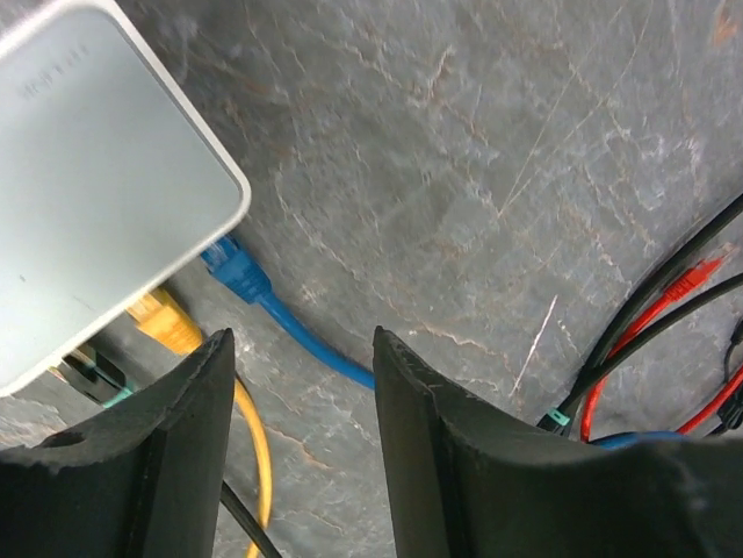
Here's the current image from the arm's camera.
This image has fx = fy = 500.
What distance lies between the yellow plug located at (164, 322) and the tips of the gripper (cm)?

Approx. 4.9 centimeters

